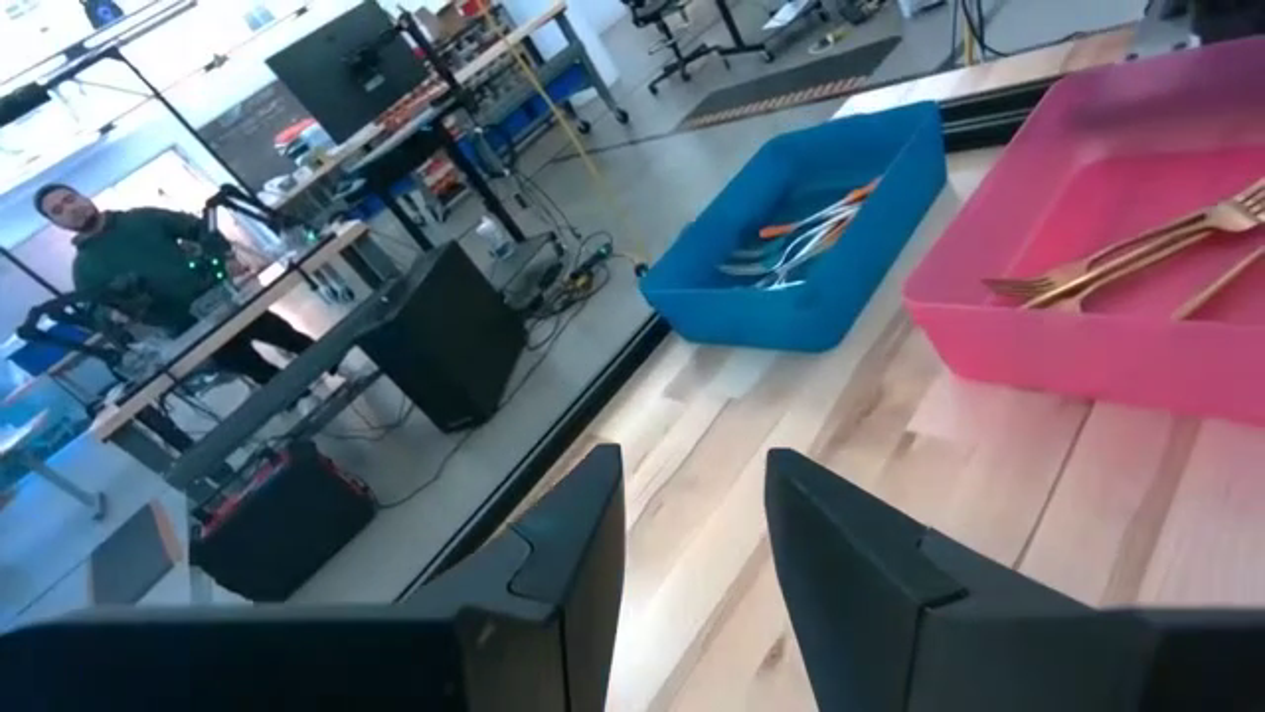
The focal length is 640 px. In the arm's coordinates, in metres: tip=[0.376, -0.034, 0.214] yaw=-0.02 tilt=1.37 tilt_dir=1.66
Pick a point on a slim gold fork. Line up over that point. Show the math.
Slim gold fork: at (1232, 218)
Spot straight below the gripper: below the image
Gap right in the image ≈ 0.264 m
Gap up in the image ≈ 0.264 m
Image right, in the arm's axes = (cos(yaw), sin(yaw)) = (cos(-0.02), sin(-0.02)) = (1.000, -0.020)
Image up, in the arm's axes = (-sin(yaw), cos(yaw)) = (0.020, 1.000)
Move = gap right × image right + gap up × image up = 0.264 × (1.000, -0.020) + 0.264 × (0.020, 1.000) = (0.269, 0.259) m
Target = tip + move = (0.376, -0.034) + (0.269, 0.259) = (0.645, 0.225) m
Distance to move = √(0.269² + 0.259²) = 0.373 m
Already lined up (within 0.02 m)? 0.373 ≥ 0.02, so no
